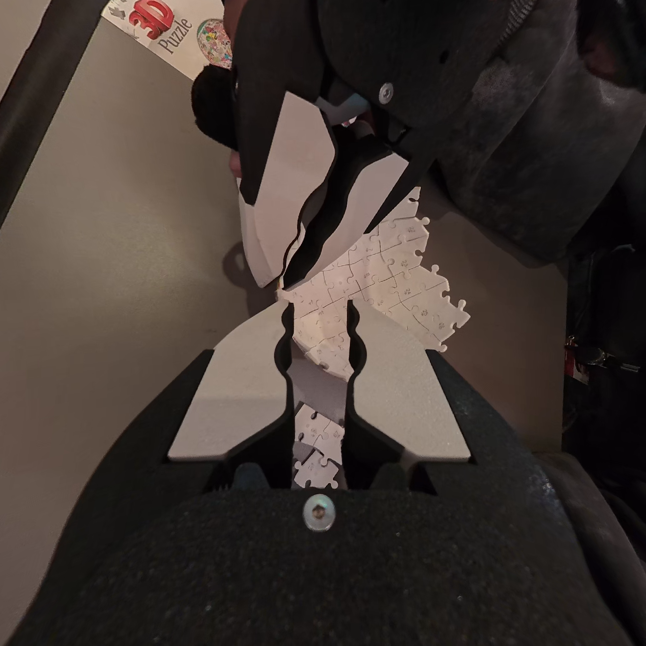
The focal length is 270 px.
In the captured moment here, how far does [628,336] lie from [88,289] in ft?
1.867

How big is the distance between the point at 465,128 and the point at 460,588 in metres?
0.298

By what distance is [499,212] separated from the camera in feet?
1.017

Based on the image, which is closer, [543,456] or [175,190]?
[175,190]

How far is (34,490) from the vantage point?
0.494 feet

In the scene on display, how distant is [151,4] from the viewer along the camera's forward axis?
0.198m

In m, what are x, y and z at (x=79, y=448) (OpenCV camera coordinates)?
(-0.143, 0.073, 0.160)

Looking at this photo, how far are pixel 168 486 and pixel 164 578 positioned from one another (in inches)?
0.69

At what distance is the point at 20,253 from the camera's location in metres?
0.157

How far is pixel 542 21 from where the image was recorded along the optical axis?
185mm

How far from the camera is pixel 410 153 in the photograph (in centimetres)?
12.3

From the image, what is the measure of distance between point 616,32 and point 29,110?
27.6cm

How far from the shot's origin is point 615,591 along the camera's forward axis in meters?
0.192

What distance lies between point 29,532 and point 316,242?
220 millimetres

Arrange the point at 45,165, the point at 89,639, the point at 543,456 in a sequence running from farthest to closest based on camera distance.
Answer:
1. the point at 543,456
2. the point at 45,165
3. the point at 89,639

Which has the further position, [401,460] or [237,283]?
[237,283]

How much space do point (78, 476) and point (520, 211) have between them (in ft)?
1.455

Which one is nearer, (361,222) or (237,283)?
(361,222)

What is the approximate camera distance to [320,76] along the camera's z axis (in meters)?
0.088

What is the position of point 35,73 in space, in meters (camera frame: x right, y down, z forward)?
(-0.176, -0.153, 0.167)

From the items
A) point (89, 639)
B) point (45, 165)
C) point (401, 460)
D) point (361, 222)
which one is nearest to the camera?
point (89, 639)

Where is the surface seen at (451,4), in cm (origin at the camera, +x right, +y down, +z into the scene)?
(4.0, -9.9, 8.5)

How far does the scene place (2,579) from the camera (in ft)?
0.468
